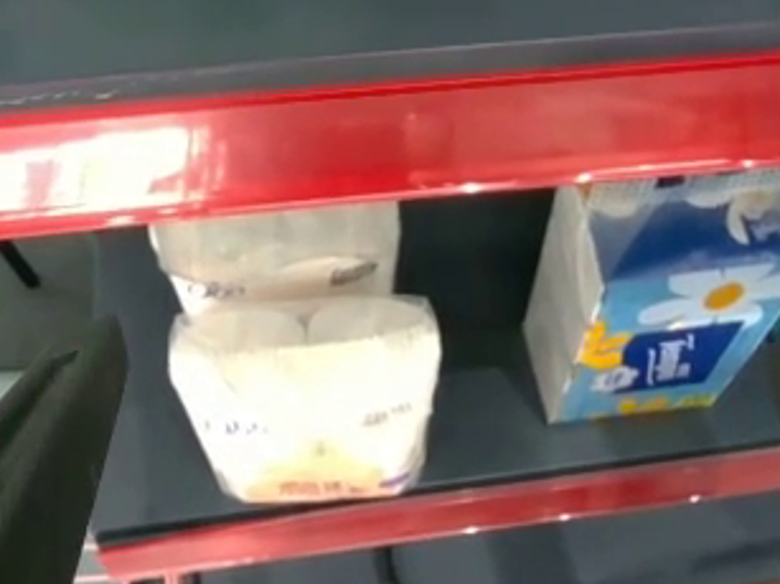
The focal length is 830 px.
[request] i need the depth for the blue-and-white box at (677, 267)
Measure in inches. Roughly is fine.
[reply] 19 in, roughly.
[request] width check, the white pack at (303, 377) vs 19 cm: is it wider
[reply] No
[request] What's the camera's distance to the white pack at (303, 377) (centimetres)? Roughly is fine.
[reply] 50 cm from the camera.
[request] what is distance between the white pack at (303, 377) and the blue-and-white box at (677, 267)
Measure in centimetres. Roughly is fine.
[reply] They're about 23 cm apart.
